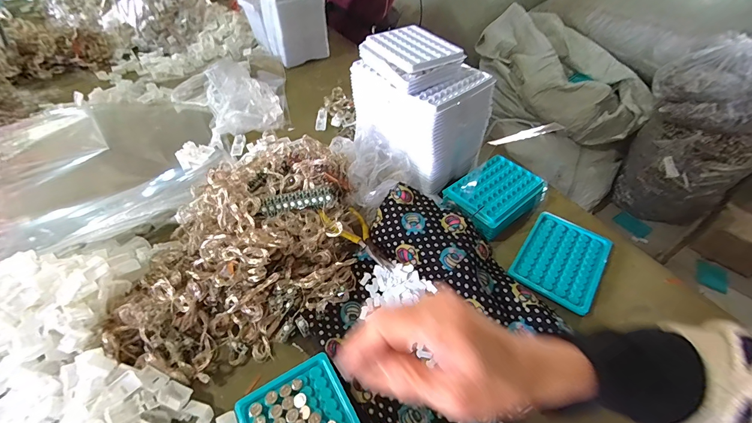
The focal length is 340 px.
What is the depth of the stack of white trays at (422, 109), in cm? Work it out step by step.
Opposite edges: (358, 46), (476, 161)
Actual span ≈ 25.8 cm
Span in pixels = √((476 - 358)² + (161 - 46)²) = 165 px
Distance = focal length · actual span / span in pixels = 340 · 25.8 / 165 = 53.2 cm
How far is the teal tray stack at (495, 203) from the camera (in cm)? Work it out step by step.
Opposite edges: (476, 228), (542, 178)
Actual span ≈ 12.3 cm
Span in pixels = √((542 - 476)² + (228 - 178)²) = 83 px
Distance = focal length · actual span / span in pixels = 340 · 12.3 / 83 = 50.4 cm
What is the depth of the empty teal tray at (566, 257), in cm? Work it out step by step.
Opposite edges: (525, 240), (600, 281)
Actual span ≈ 11.5 cm
Span in pixels = √((600 - 525)² + (281 - 240)²) = 85 px
Distance = focal length · actual span / span in pixels = 340 · 11.5 / 85 = 46.0 cm
